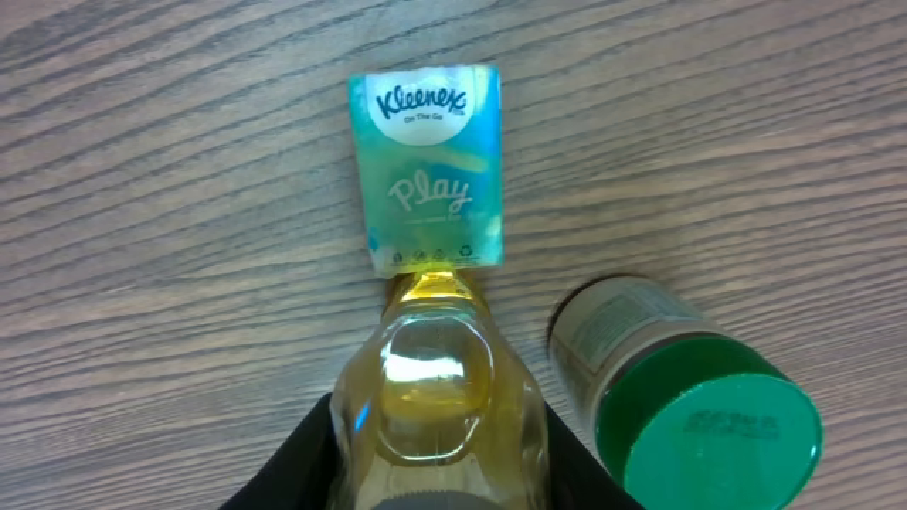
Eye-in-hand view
Find the distance between the teal packet at pixel (423,111) and the cap at pixel (710,424). I need it in centimetres. Format: JSON -> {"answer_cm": 13.5}
how wide the teal packet is in centimetres? Format: JSON -> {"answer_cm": 5.1}
From where this photo was taken, how far away is the teal packet in centimetres? Format: JSON -> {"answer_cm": 15.8}
